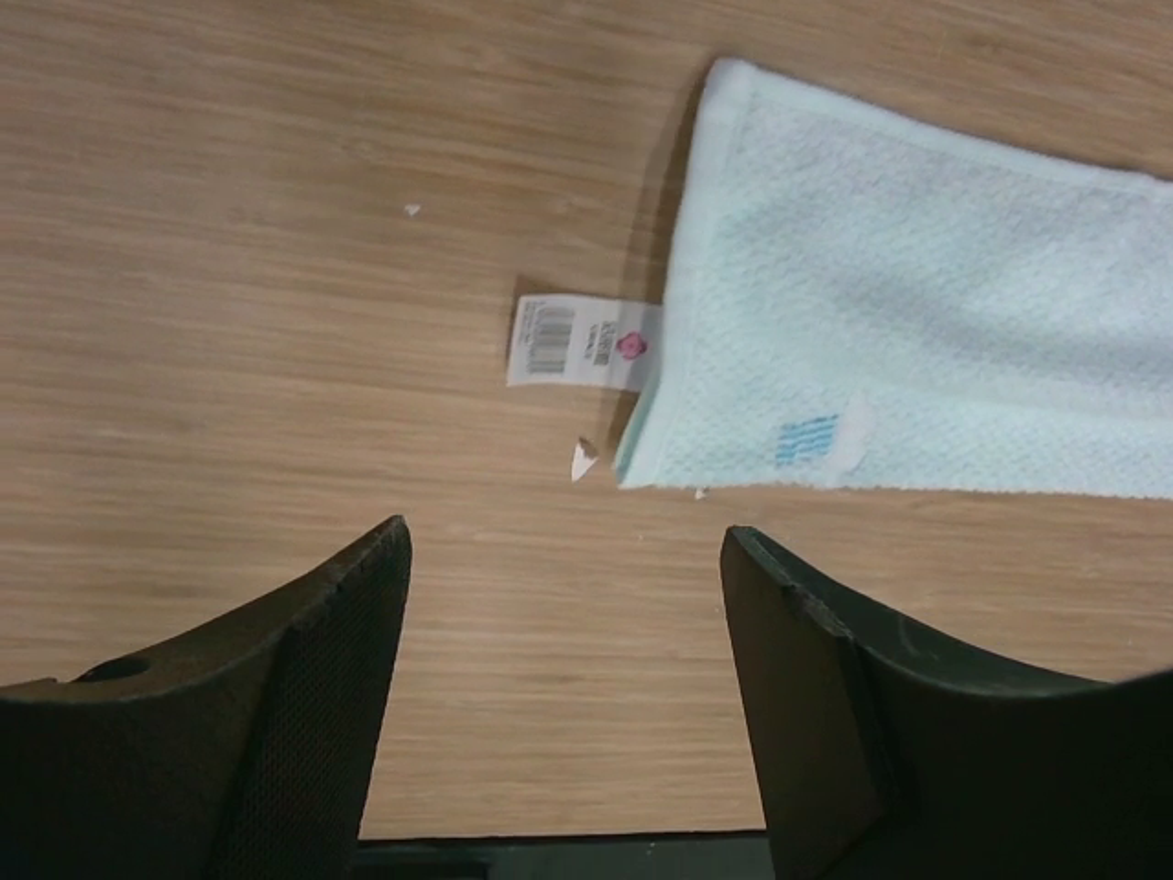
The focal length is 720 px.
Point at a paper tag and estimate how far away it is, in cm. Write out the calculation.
Pixel: (572, 340)
Edges: (511, 338), (656, 345)
Span in pixels = sqrt((656 - 511)^2 + (345 - 338)^2) = 145 px
True span ≈ 4.6 cm
Depth = focal length * true span / span in pixels = 720 * 4.6 / 145 = 22.8 cm
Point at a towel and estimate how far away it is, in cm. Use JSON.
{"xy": [909, 303], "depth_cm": 23.3}
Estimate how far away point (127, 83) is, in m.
0.174
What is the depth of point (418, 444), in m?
0.237
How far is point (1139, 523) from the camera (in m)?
0.307
